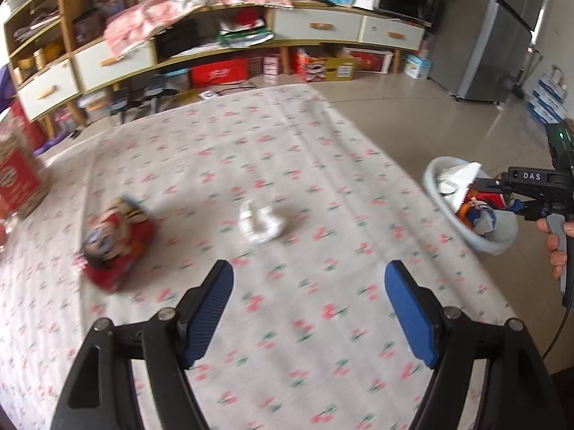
### If x runs from the photo's left edge rightward, is the crumpled white tissue at <261, 222>'s x minus the red snack packet at <118, 246>'s x positive?
yes

### Using clock directions with 12 straight ahead, is the red snack packet at <118, 246> nearer 3 o'clock or 9 o'clock for someone in front of the camera facing it?
3 o'clock

